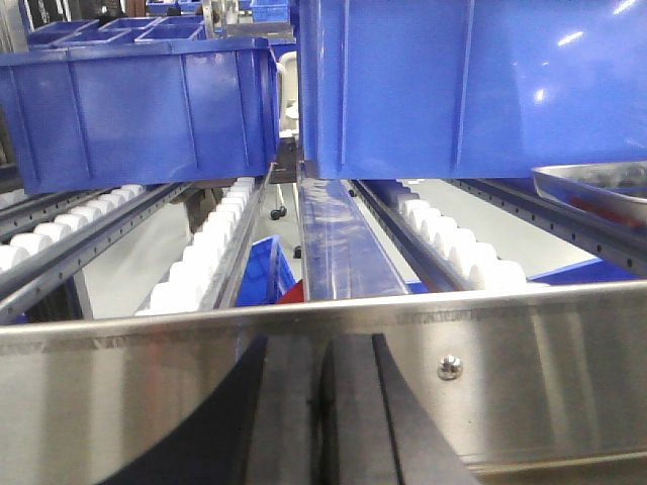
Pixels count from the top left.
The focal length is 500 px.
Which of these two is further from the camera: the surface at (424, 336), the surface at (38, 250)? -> The surface at (38, 250)
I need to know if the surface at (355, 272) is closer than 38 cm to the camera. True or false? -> True
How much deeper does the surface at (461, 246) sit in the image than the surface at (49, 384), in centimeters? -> Roughly 15.6 cm
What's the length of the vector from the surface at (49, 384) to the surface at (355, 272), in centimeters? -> Roughly 15.6 cm
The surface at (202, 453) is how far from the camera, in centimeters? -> Roughly 6.9 cm
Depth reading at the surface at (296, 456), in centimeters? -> Roughly 7.2 cm
